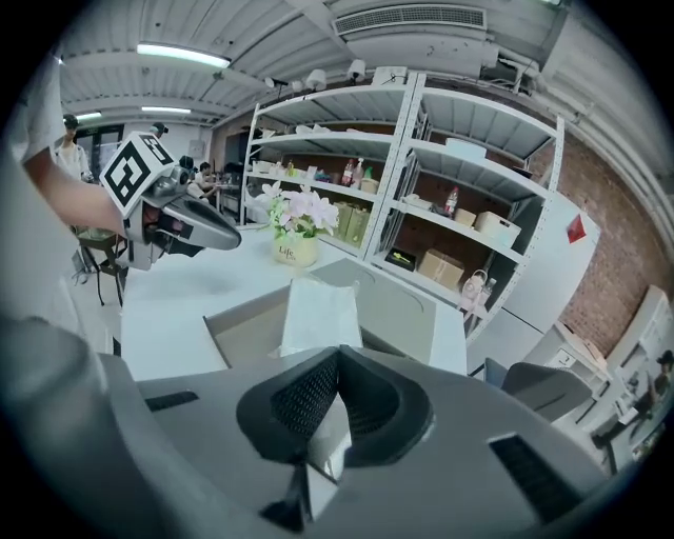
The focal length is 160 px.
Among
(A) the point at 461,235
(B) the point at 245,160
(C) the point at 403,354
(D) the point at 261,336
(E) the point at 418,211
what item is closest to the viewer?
(C) the point at 403,354

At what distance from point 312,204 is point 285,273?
0.549 feet

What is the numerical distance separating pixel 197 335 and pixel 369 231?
1091 mm

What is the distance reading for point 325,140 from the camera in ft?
3.76

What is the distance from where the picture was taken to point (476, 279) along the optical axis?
85.7 cm

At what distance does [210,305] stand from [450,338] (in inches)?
18.60

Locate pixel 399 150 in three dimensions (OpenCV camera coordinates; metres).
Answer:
(0.387, -0.760, 0.840)

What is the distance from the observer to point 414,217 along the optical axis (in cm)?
141.5

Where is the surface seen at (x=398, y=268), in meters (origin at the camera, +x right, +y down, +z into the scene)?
(0.414, 0.000, 1.064)

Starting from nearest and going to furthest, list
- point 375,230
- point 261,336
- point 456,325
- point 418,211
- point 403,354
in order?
1. point 403,354
2. point 261,336
3. point 456,325
4. point 418,211
5. point 375,230

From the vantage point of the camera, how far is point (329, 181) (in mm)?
1224

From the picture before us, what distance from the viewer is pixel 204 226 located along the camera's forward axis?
153mm

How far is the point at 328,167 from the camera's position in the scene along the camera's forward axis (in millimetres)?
1766

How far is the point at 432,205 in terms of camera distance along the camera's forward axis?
3.104 feet

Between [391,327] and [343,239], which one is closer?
[391,327]

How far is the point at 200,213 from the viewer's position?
173mm

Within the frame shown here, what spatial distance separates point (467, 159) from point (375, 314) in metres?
1.05

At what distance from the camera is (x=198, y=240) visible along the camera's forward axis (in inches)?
6.12

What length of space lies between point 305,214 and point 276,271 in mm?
152

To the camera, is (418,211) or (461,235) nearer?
(418,211)

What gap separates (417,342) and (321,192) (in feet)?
6.71

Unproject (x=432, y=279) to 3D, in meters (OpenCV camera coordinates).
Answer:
(0.645, 0.073, 1.007)

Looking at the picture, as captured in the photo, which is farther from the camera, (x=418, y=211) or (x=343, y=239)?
(x=343, y=239)
